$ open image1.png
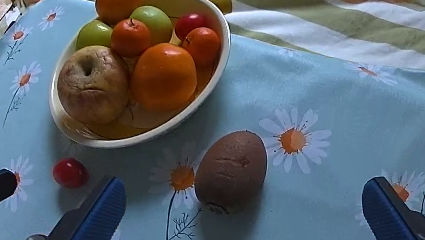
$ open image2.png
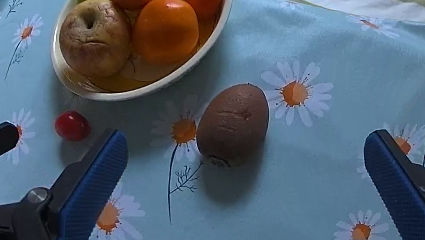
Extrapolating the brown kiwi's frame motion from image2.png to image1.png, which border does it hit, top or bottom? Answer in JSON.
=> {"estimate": "bottom"}
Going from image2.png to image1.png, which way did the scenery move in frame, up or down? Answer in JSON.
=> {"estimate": "down"}
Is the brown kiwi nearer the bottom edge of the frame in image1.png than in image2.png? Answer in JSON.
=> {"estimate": "yes"}
